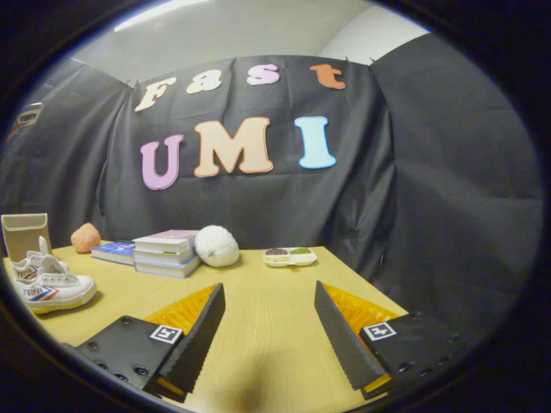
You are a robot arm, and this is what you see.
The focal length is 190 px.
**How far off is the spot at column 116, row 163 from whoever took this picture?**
80.2 centimetres

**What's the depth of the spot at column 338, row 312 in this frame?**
9.1 centimetres

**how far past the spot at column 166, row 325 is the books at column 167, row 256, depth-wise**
34.4 centimetres

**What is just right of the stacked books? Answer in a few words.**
a round white fluffy object

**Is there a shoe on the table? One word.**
Yes

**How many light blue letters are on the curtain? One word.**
One

